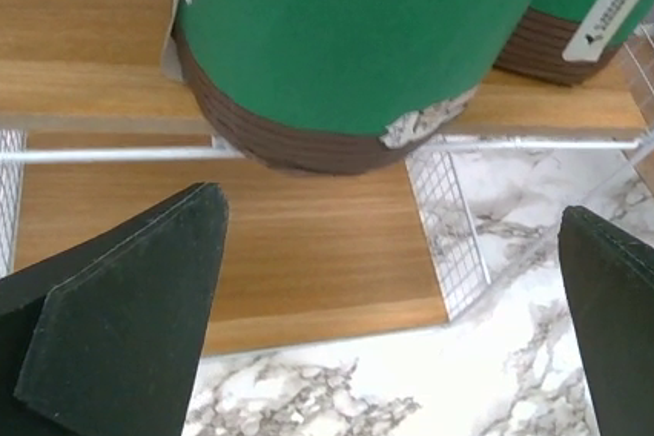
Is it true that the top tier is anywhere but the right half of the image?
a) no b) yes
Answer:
b
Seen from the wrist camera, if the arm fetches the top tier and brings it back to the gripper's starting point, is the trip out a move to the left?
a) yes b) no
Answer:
a
